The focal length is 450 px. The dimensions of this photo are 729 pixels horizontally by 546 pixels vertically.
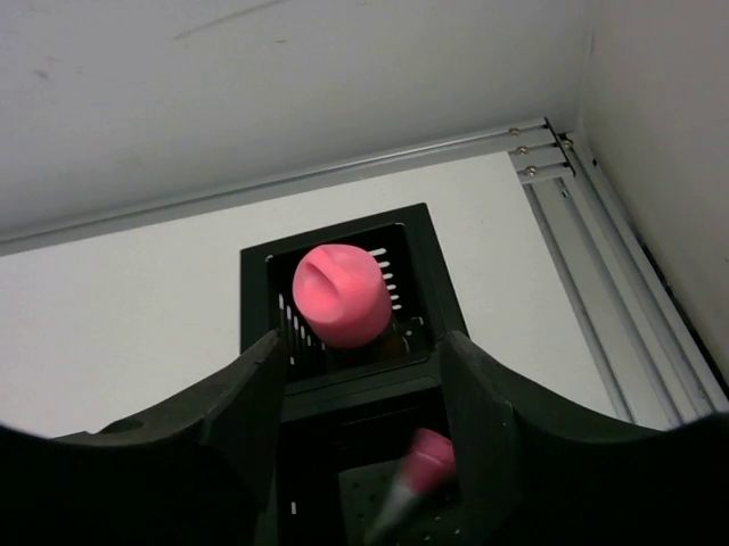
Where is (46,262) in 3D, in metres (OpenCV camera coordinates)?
(-0.342, -0.017, 0.464)

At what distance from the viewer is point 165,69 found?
41.0 cm

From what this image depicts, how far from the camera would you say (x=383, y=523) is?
0.830ft

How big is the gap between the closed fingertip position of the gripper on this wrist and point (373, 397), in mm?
48

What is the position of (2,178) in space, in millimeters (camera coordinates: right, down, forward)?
(-402, -109, 481)

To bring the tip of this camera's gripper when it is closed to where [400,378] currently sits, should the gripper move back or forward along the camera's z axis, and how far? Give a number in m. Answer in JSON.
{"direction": "forward", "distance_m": 0.042}

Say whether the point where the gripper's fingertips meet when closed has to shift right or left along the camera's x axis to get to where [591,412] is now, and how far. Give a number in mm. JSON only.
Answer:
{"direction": "right", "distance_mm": 44}

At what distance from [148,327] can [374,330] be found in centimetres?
27.2

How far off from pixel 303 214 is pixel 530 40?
271 mm

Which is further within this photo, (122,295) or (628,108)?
(122,295)

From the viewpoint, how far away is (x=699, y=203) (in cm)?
32.4

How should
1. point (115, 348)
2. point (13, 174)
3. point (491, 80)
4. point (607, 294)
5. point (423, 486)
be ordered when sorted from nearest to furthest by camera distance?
point (423, 486)
point (607, 294)
point (115, 348)
point (491, 80)
point (13, 174)

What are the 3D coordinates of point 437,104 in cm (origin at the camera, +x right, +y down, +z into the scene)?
(6.8, -18.1, 46.3)

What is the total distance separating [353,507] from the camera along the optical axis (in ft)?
0.855

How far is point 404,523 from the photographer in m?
0.251

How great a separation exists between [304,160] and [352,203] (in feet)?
0.350

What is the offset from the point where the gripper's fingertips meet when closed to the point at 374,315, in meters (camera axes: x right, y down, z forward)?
(0.003, -0.005, 0.052)

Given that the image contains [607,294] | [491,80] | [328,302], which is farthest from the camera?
[491,80]

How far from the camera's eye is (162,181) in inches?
19.87

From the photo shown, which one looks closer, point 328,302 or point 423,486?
point 328,302

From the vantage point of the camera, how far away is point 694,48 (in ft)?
0.982

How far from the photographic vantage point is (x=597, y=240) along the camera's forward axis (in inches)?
15.00

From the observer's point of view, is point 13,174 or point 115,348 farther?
point 13,174

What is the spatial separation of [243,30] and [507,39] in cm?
24.2

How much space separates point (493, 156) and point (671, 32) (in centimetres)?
16.3

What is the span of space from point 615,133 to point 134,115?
0.466 metres

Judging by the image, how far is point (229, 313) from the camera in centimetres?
38.6
